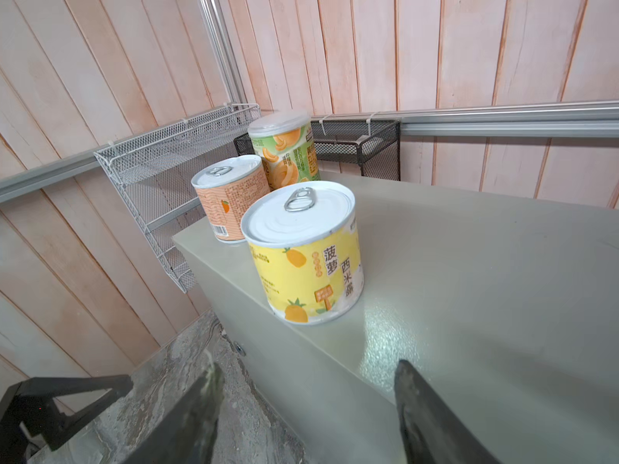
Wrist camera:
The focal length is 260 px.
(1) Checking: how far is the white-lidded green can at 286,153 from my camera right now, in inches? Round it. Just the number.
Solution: 11
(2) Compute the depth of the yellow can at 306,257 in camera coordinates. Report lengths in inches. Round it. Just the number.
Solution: 6
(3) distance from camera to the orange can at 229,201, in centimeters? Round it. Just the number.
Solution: 25
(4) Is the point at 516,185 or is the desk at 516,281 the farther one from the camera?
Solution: point at 516,185
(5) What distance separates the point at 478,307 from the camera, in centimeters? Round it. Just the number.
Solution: 15
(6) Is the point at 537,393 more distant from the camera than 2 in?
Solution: Yes
